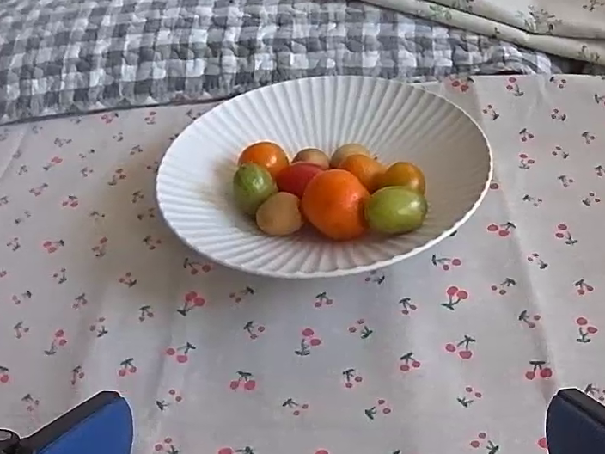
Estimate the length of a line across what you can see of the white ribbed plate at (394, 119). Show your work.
Real size: about 21.2 cm
Edges: (156, 188), (490, 164)
Apparent size = sqrt((490 - 156)^2 + (188 - 164)^2) = 335 px
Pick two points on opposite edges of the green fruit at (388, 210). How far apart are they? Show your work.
Real size: about 3.5 cm
Edges: (365, 210), (426, 210)
Apparent size = 426 - 365 = 61 px
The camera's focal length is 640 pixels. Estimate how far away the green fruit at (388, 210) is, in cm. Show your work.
Depth = focal length * real size / apparent size = 640 * 3.5 / 61 = 36.7 cm
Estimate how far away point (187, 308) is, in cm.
37.5
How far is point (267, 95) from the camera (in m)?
0.481
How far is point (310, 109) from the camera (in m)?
0.479
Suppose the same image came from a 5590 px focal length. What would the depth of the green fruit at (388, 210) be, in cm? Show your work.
Depth = focal length * real size / apparent size = 5590 * 3.5 / 61 = 320.7 cm
